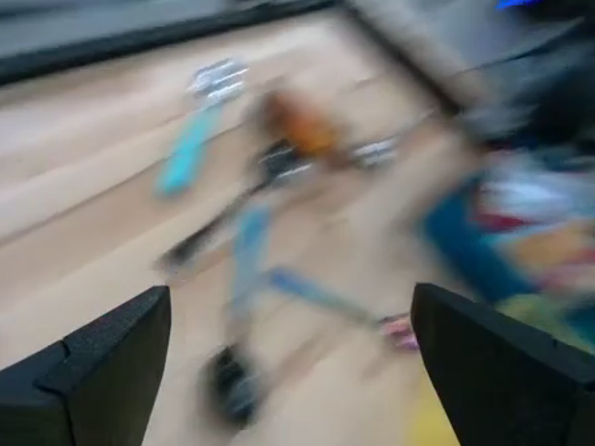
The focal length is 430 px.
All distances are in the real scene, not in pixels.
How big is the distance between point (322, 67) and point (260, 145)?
0.207 metres

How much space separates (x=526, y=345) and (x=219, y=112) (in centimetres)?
43.4

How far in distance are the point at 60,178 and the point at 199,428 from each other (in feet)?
0.739

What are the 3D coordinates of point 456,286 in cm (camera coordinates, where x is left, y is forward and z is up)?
(-17.4, 49.5, -7.0)

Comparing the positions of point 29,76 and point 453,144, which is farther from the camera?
point 453,144

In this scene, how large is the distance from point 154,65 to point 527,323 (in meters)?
0.465

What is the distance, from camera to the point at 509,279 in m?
0.450

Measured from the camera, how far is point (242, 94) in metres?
0.498

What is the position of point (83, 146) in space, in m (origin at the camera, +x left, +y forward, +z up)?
(0.190, 0.363, 0.068)

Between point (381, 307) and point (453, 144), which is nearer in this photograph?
point (381, 307)

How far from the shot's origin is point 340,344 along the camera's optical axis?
0.382 meters

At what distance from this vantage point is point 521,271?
454 millimetres

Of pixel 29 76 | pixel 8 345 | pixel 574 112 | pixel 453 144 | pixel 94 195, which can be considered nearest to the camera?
pixel 8 345

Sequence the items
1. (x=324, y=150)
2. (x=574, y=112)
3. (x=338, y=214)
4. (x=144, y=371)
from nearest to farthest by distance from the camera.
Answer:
(x=144, y=371) < (x=338, y=214) < (x=324, y=150) < (x=574, y=112)

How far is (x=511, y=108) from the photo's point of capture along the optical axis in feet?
2.384

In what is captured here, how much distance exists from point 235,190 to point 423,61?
0.466 m

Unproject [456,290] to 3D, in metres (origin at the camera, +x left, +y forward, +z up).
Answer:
(-0.174, 0.494, -0.074)

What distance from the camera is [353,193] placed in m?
0.496

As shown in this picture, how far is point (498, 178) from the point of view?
19.93 inches

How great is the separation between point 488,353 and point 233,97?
17.85 inches

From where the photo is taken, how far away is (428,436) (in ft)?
1.179

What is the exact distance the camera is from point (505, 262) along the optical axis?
445 mm
